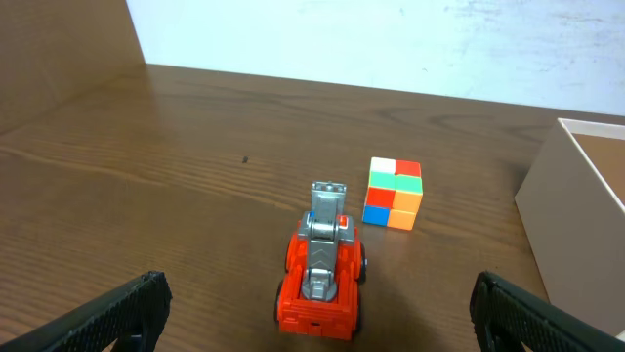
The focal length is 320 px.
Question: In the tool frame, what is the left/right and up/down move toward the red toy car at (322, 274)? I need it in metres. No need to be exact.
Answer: right by 0.01 metres; down by 0.08 metres

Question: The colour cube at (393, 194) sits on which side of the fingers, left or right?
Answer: right

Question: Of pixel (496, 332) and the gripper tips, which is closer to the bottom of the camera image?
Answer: pixel (496, 332)

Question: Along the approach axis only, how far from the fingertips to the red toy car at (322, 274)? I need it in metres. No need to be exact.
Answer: 0.09 metres

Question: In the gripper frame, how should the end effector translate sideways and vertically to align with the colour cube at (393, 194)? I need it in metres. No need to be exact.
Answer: right by 0.07 metres; down by 0.07 metres

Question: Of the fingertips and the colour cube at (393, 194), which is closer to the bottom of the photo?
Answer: the fingertips

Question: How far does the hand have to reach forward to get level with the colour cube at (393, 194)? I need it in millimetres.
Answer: 186 millimetres

